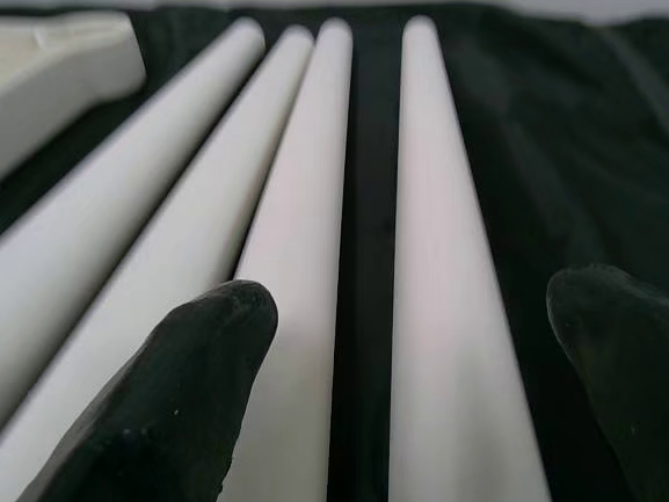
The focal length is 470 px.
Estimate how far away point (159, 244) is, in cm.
15.9
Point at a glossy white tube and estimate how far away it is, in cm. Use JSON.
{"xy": [303, 276], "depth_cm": 14.8}
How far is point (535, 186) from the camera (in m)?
0.226
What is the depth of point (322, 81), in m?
0.271
